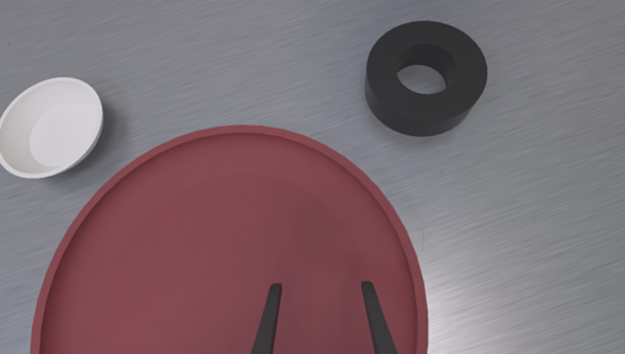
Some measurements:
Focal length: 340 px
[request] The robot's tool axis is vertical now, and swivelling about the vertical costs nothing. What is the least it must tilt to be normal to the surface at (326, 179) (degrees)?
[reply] 23 degrees.
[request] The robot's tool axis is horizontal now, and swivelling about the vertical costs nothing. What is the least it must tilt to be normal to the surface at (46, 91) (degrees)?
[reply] 33 degrees.
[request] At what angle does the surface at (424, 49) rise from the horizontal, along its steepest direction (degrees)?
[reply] 90 degrees.
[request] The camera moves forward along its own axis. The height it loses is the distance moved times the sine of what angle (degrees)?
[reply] 71 degrees.
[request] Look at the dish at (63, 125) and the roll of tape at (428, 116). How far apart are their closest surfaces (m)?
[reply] 0.154 m.
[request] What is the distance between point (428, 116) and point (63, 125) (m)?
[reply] 0.218 m.
